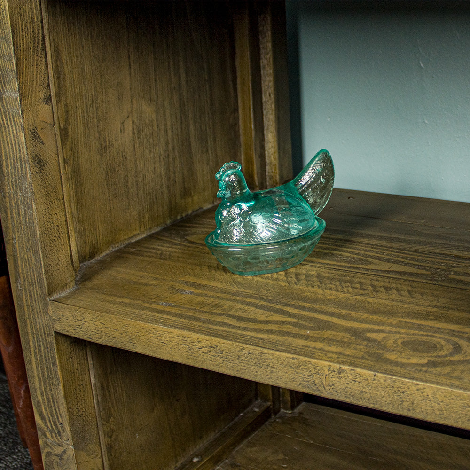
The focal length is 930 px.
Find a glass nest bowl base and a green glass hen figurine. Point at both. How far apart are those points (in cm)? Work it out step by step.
Glass nest bowl base: at (265, 253), depth ~ 99.2 cm
Green glass hen figurine: at (270, 218), depth ~ 99.6 cm
Difference across the image ~ 3.7 cm
Depth difference = 99.6 - 99.2 = 0.4 cm
Total distance = sqrt(difference across the image**2 + depth difference**2) = sqrt(3.7**2 + 0.4**2) = 3.7 cm
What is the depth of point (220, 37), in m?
1.274
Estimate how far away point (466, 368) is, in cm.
81.1
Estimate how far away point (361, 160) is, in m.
1.354
